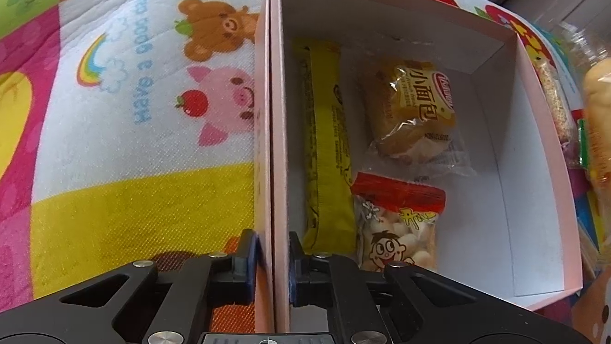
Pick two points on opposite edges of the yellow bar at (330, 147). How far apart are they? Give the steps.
Actual span ≈ 2.6 cm
Opposite edges: (304, 148), (349, 147)
Span in pixels = sqrt((349 - 304)^2 + (148 - 147)^2) = 45 px
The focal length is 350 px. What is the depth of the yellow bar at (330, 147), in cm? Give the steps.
Depth = focal length * actual span / span in pixels = 350 * 2.6 / 45 = 20.2 cm
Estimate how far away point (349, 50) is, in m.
0.22
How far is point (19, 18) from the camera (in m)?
0.25
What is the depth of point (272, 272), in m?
0.11
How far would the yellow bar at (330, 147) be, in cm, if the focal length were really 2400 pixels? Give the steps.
Depth = focal length * actual span / span in pixels = 2400 * 2.6 / 45 = 138.7 cm
